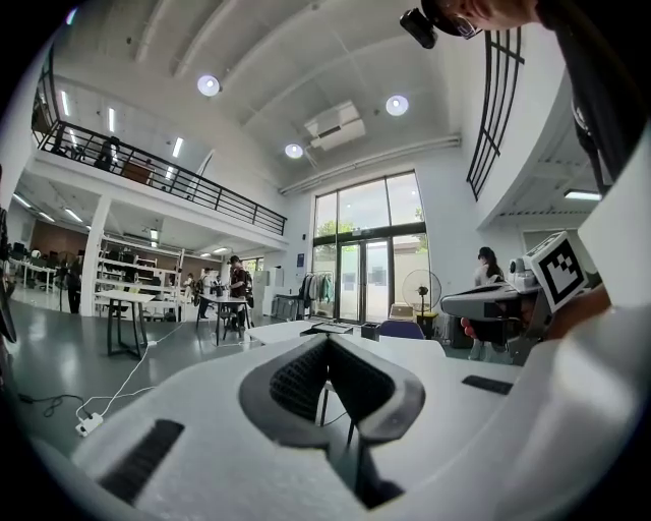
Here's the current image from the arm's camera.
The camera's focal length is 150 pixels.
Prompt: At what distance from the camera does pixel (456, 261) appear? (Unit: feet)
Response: Around 9.5 feet

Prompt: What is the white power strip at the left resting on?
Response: The grey floor

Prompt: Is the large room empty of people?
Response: No, several people can be seen in the room.

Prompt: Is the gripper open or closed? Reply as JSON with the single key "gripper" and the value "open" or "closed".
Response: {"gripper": "closed"}

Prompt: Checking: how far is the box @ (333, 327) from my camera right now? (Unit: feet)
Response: Around 3.2 feet

